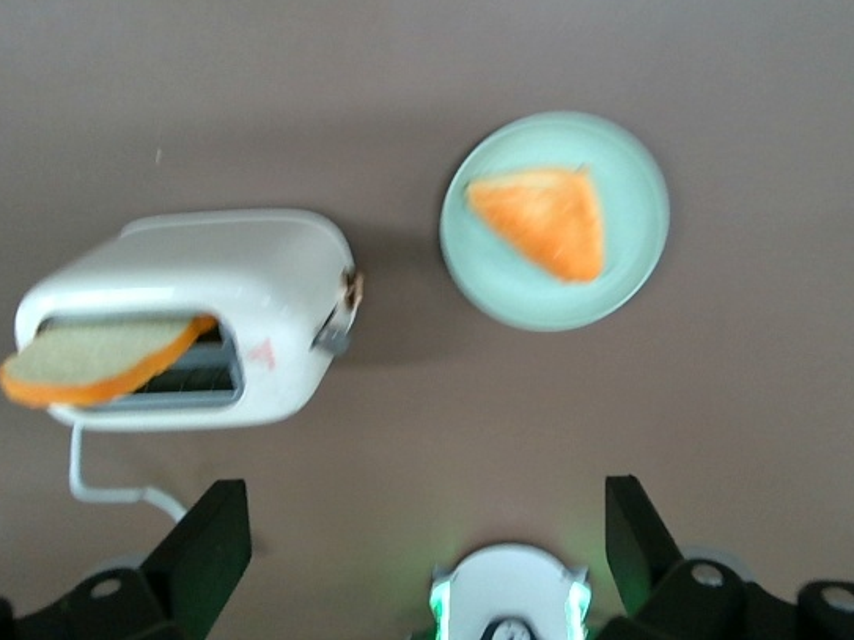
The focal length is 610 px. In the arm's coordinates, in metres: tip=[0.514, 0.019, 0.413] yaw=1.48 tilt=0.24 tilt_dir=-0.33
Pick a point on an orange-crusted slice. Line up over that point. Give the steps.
Orange-crusted slice: at (77, 364)
Going straight down, the gripper lands at: (486, 158)
Gap right in the image ≈ -0.264 m
Gap up in the image ≈ -0.092 m
Image right, in the arm's axes = (cos(yaw), sin(yaw)) = (cos(1.48), sin(1.48)) = (0.091, 0.996)
Image up, in the arm's axes = (-sin(yaw), cos(yaw)) = (-0.996, 0.091)
Move = gap right × image right + gap up × image up = -0.264 × (0.091, 0.996) + (-0.092) × (-0.996, 0.091) = (0.068, -0.271) m
Goal = tip + move = (0.514, 0.019) + (0.068, -0.271) = (0.582, -0.252) m
Distance to move = √(0.068² + (-0.271)²) = 0.279 m
Already lined up (within 0.02 m)? 0.279 ≥ 0.02, so no
